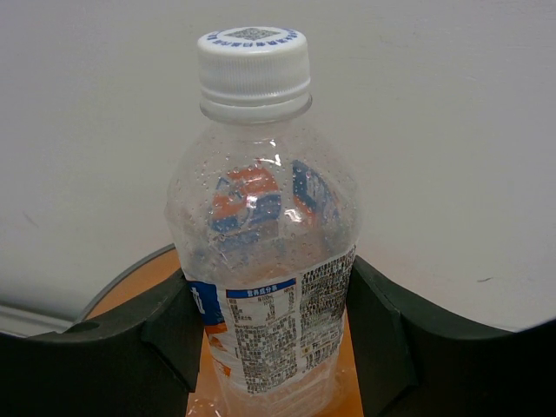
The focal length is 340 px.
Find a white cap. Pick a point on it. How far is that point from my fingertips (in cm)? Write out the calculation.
Where the fingertips would meet: at (277, 262), depth: about 14.9 cm
White cap: at (254, 69), depth: about 8.8 cm
Ahead = object depth - fingertip depth = 8.8 - 14.9 = -6.1 cm
Right of the fingertips: about -0.5 cm
Down from the fingertips: about -5.9 cm
Distance = sqrt(ahead^2 + right^2 + down^2) = sqrt((-6.1)^2 + (-0.5)^2 + (-5.9)^2) = 8.5 cm
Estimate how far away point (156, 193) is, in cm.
35.7
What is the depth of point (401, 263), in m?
0.324
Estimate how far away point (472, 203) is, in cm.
26.7
